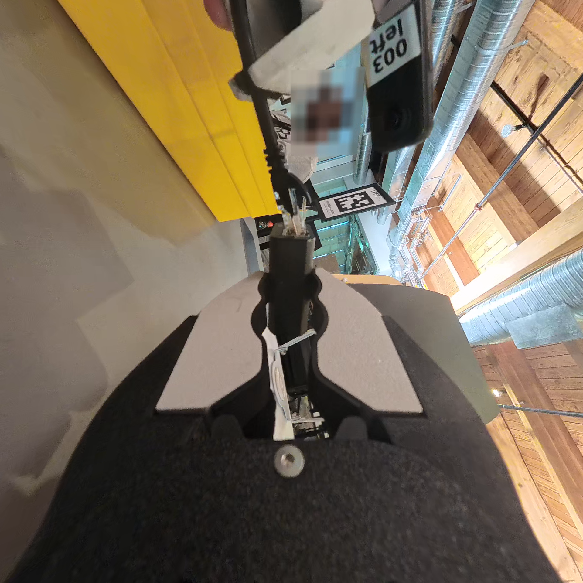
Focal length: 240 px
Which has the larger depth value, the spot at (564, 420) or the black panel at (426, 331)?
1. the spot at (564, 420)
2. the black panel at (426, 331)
1. the spot at (564, 420)
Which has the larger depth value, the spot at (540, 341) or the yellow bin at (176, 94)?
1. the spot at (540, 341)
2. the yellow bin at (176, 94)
1. the spot at (540, 341)
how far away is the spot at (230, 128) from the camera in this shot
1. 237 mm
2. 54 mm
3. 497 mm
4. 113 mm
1. 237 mm
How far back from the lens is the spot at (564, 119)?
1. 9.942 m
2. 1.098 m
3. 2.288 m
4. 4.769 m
3. 2.288 m
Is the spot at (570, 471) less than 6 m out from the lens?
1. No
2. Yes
2. Yes
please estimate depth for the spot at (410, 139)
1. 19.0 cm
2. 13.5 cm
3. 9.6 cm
1. 19.0 cm
